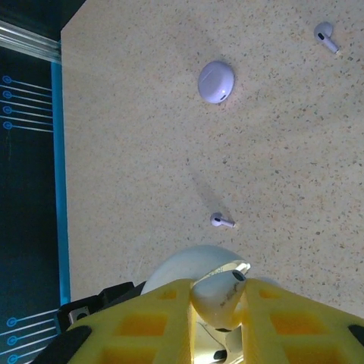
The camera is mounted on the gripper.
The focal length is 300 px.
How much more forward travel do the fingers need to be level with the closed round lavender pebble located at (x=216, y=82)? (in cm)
29.5 centimetres
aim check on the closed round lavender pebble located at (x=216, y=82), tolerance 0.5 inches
nope
